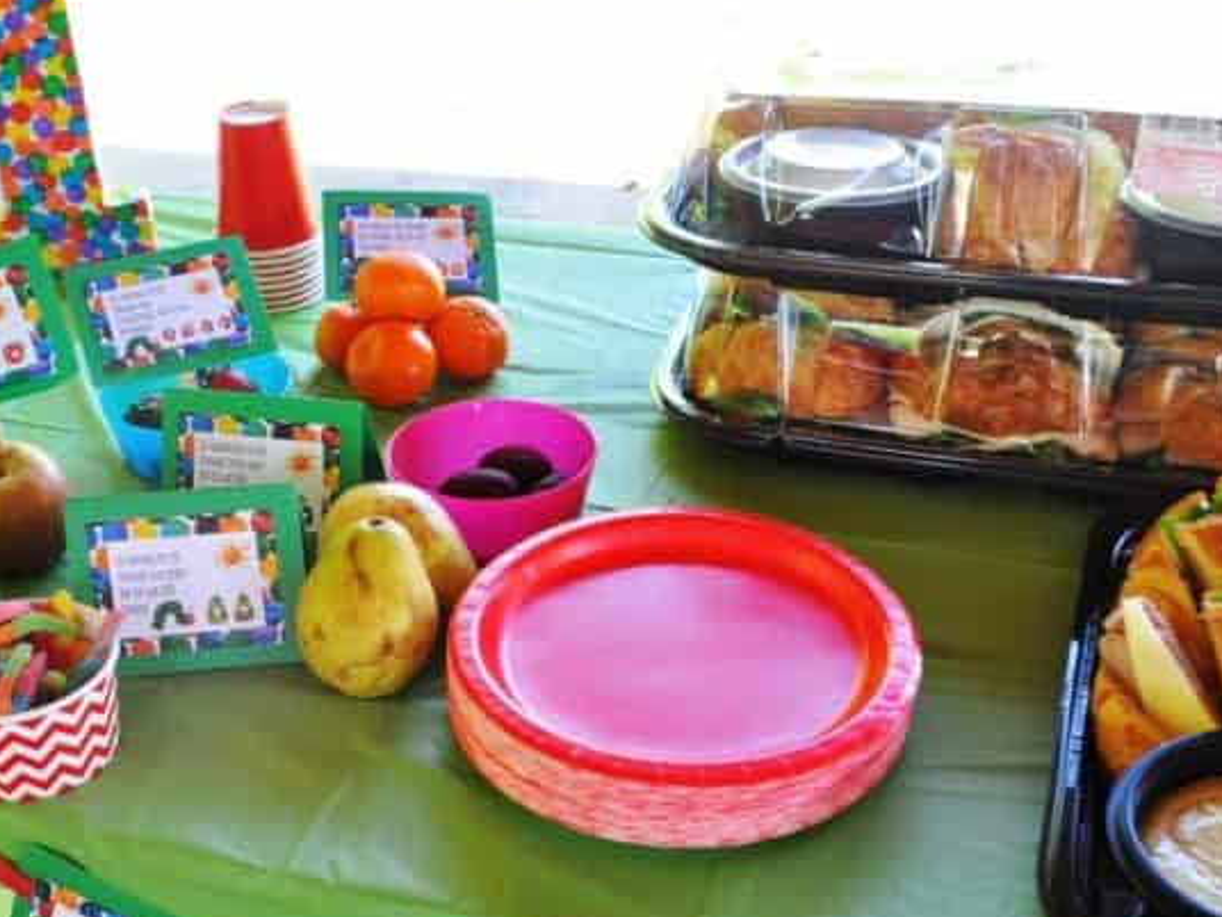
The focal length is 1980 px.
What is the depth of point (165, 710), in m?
0.933
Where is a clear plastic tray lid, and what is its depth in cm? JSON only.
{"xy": [1047, 206], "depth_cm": 100.8}
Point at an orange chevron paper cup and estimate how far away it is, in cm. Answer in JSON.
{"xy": [28, 735], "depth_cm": 86.0}
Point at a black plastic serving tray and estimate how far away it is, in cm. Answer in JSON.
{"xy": [1072, 290], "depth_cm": 98.1}
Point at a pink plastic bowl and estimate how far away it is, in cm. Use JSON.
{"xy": [470, 445], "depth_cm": 105.2}
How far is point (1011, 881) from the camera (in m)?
0.807
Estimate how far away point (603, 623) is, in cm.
90.9
